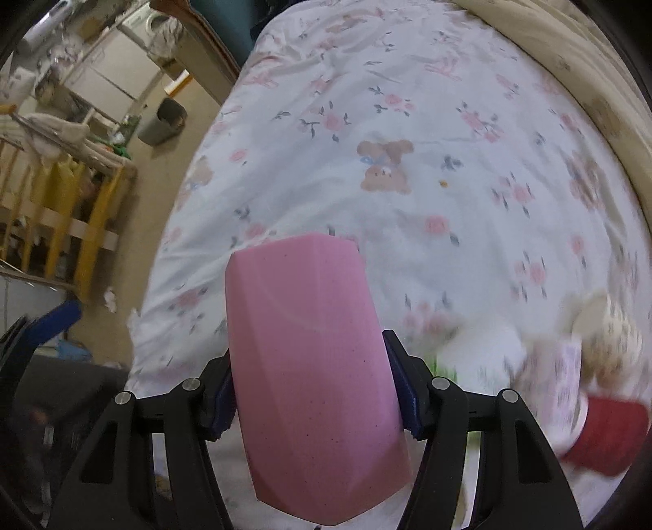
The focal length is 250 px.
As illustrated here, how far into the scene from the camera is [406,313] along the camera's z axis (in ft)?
0.582

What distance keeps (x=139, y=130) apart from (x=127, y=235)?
59.2 cm

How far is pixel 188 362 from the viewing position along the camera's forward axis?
0.201 metres

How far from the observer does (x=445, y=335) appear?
0.166 meters

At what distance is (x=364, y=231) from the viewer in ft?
0.646

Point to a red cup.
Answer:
(607, 436)

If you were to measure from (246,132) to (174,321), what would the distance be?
0.683 feet

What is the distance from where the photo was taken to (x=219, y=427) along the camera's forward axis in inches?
2.59

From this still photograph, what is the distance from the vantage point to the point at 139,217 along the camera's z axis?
101.0 centimetres

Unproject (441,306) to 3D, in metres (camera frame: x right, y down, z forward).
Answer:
(0.094, 0.026, 0.171)

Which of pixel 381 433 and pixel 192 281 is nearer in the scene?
pixel 381 433

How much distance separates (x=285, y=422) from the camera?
0.065 metres

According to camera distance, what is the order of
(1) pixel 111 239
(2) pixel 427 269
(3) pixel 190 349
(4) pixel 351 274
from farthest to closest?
(1) pixel 111 239 > (3) pixel 190 349 > (2) pixel 427 269 > (4) pixel 351 274

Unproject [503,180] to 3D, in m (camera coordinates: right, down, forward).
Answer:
(0.170, -0.083, 0.171)

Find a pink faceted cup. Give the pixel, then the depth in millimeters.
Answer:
[314,367], 70 millimeters

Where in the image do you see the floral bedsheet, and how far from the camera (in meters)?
[408,184], 0.194 meters

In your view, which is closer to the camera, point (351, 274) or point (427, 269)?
point (351, 274)

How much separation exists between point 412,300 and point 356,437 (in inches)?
5.20

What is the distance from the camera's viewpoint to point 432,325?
0.559 ft
